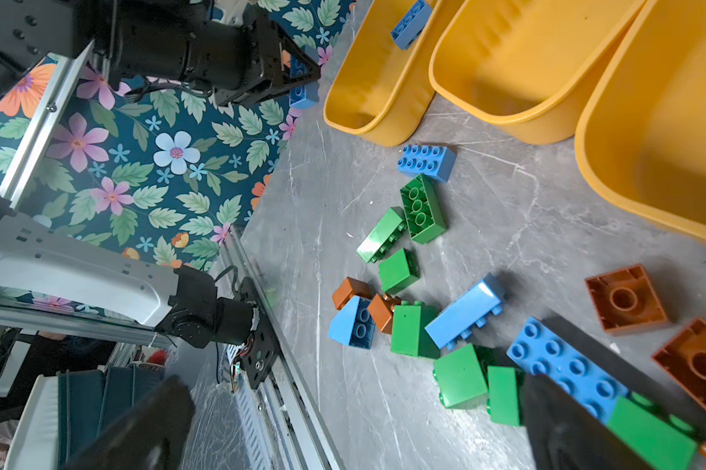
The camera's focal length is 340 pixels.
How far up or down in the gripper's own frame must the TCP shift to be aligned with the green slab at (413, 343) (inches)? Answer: In the gripper's own frame, the vertical correction needed to align with the green slab at (413, 343) is 5.8 inches down.
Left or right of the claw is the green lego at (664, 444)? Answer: Right, as far as I can tell.
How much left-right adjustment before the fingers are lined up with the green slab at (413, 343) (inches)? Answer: For the green slab at (413, 343): 2.2 inches to the right.
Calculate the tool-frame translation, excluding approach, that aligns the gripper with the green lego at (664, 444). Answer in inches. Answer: The in-plane displacement from the gripper axis to the green lego at (664, 444) amounts to 6.0 inches to the right and 3.4 inches down.
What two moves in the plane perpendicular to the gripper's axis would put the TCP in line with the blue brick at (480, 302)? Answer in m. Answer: Aligning the claw with the blue brick at (480, 302) in the gripper frame takes 0.100 meters to the right and 0.095 meters down.
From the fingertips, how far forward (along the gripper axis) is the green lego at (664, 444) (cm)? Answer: The green lego at (664, 444): 3.1 centimeters.
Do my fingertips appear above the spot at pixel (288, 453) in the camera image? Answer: Yes.
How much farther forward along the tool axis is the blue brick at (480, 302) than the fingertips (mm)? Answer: Estimated 133 millimeters.
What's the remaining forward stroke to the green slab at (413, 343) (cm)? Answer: About 14.3 centimeters.
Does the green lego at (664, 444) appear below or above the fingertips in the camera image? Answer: The green lego at (664, 444) appears below the fingertips in the camera image.
